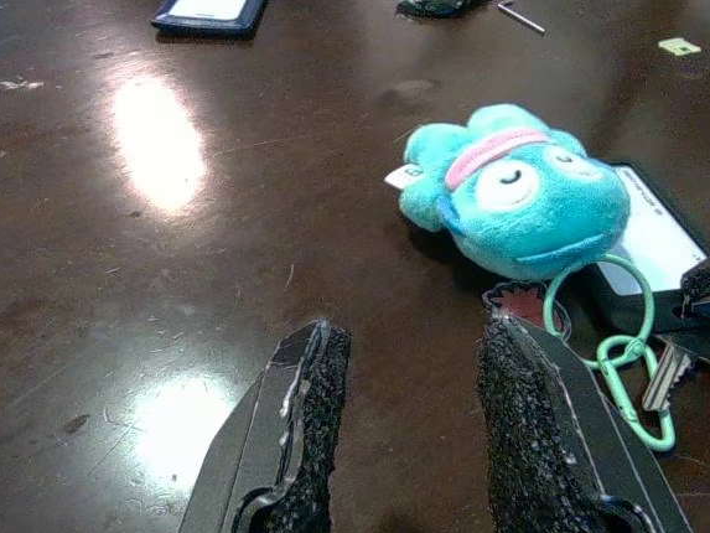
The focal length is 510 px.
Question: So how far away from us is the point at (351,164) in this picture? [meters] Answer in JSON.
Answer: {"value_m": 0.268}

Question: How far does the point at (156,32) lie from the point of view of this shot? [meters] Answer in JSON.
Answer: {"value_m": 0.376}

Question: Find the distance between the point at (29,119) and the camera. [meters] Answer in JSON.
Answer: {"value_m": 0.298}

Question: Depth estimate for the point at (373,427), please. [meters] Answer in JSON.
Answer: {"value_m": 0.170}

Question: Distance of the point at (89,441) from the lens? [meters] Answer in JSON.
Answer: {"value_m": 0.168}

